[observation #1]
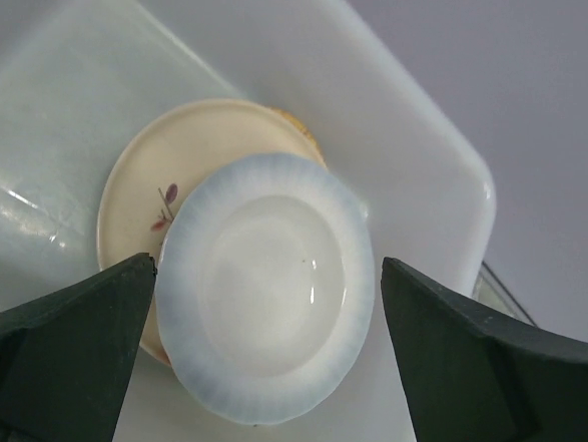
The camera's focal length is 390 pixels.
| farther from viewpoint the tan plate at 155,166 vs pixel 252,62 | pixel 252,62 |
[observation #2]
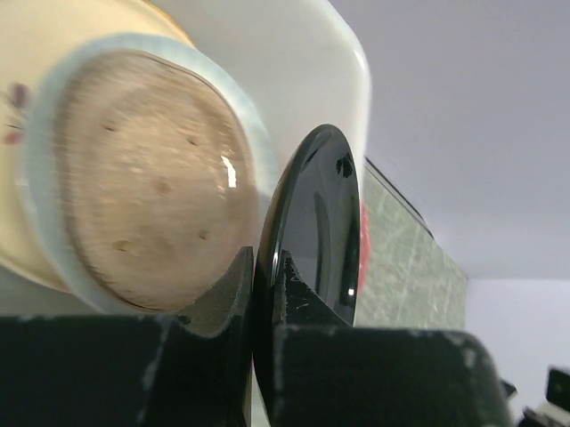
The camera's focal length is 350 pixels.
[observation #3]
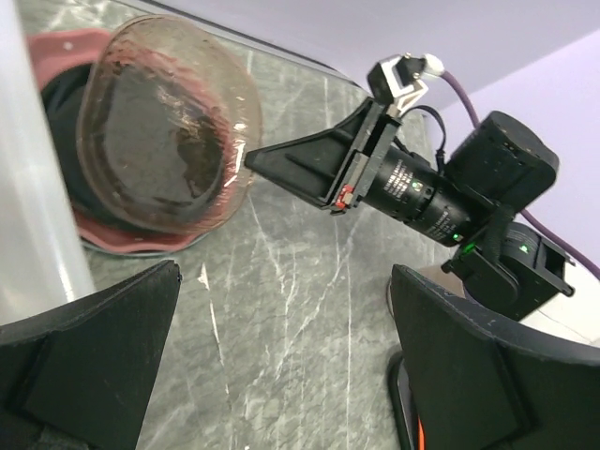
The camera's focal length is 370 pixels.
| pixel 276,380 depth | 38 centimetres |
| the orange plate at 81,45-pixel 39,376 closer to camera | pixel 39,376 |
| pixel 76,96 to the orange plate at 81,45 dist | 5 centimetres |
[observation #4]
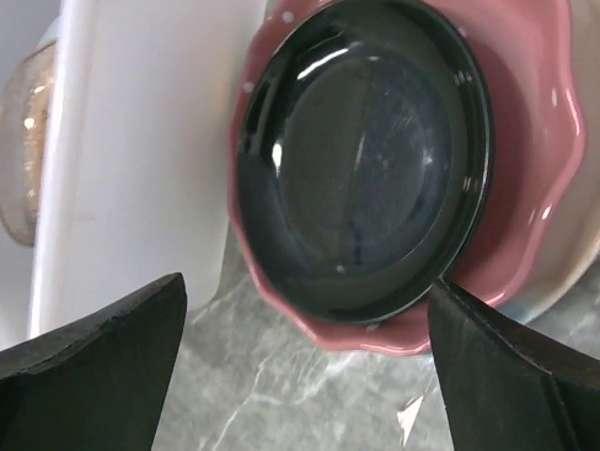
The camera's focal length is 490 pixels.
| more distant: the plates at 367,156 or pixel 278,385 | pixel 278,385 |
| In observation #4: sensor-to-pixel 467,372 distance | 10 centimetres |
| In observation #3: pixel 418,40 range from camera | 57 centimetres |
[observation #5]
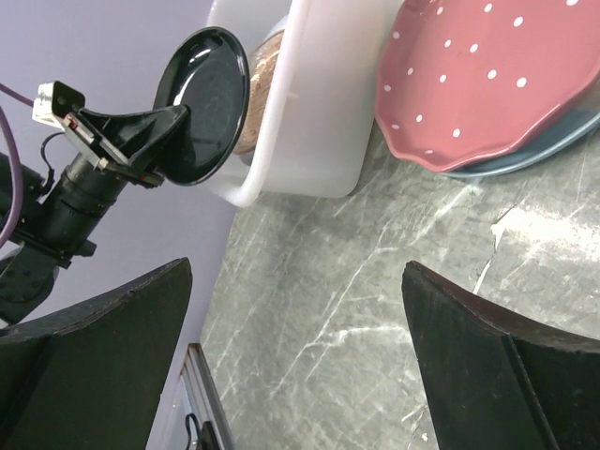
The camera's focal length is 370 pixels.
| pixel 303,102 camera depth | 31 centimetres |
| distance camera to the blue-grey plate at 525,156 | 23 centimetres |
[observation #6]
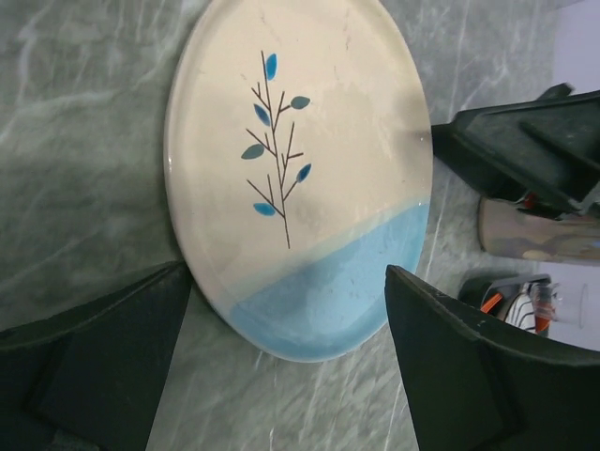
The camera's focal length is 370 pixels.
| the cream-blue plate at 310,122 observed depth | 19 centimetres |
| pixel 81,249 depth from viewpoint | 13 centimetres |
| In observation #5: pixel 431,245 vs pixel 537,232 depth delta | 7 centimetres |
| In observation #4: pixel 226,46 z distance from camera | 29 centimetres |
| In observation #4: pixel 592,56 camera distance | 17 centimetres |
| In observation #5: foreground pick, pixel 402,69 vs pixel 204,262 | pixel 402,69 |
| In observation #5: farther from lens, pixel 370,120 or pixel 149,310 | pixel 370,120 |
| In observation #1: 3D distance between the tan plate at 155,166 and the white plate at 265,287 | 12 centimetres |
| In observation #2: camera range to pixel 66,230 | 16 centimetres |
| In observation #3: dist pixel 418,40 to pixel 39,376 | 64 centimetres |
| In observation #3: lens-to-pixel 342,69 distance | 62 centimetres |
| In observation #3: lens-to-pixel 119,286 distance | 11 centimetres |
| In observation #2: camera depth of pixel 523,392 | 78 centimetres |
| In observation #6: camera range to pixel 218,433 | 17 centimetres |
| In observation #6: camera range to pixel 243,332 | 16 centimetres |
